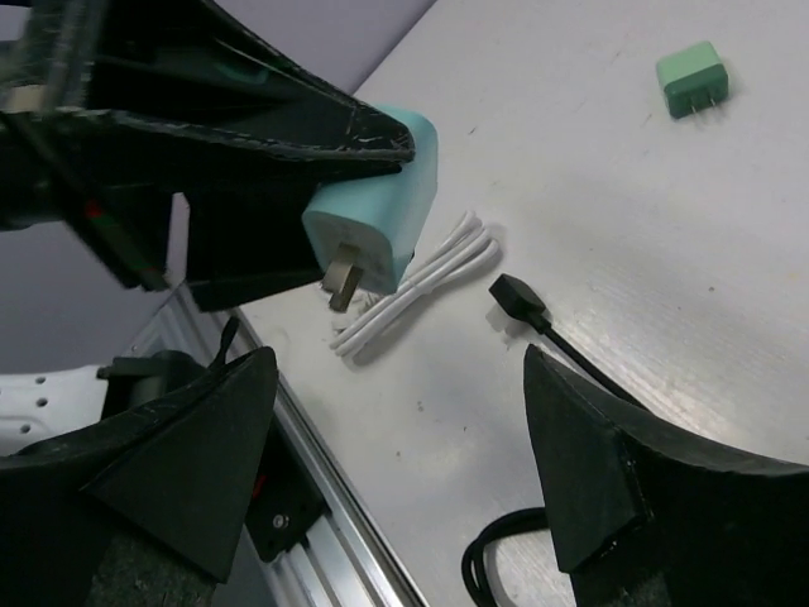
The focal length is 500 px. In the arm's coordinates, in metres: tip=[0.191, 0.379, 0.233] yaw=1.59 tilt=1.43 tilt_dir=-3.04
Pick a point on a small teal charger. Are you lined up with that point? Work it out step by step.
Small teal charger: pixel (377, 202)
Going straight down, the gripper lands at: (588, 483)
Error right in the image: about 0.015 m, after correcting for the viewing angle (in raw pixels, the point is left of the landing spot)
Error up in the image: about 0.031 m
Image right, in the arm's axes = (cos(yaw), sin(yaw)) = (cos(1.59), sin(1.59)) = (-0.019, 1.000)
Image up, in the arm's axes = (-sin(yaw), cos(yaw)) = (-1.000, -0.019)
Move = error right * image right + error up * image up = 0.015 * (-0.019, 1.000) + 0.031 * (-1.000, -0.019) = (-0.031, 0.014) m
New position = tip + move = (0.191, 0.379) + (-0.031, 0.014) = (0.160, 0.393) m
Distance to move = sqrt((-0.031)^2 + 0.014^2) = 0.034 m
Lined up (within 0.02 m)? 0.034 >= 0.02, so no
